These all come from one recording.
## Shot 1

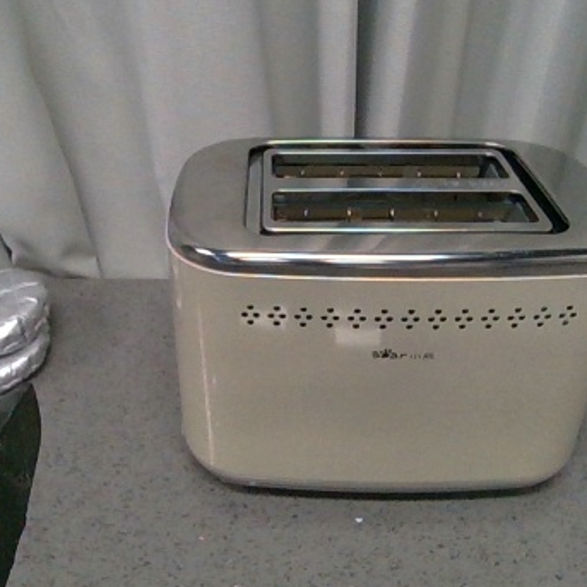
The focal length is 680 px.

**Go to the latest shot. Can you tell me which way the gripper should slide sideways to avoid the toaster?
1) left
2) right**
1)

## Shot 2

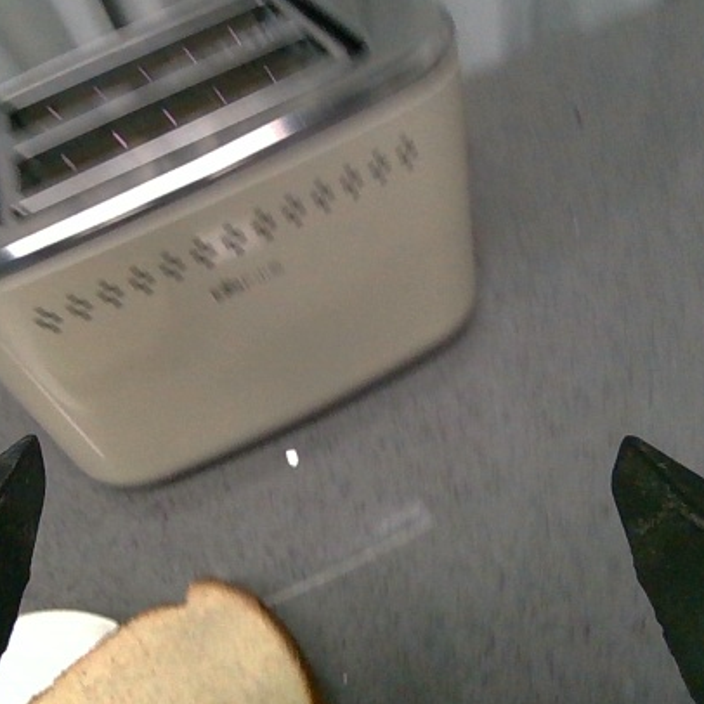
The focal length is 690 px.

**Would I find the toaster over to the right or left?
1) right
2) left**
2)

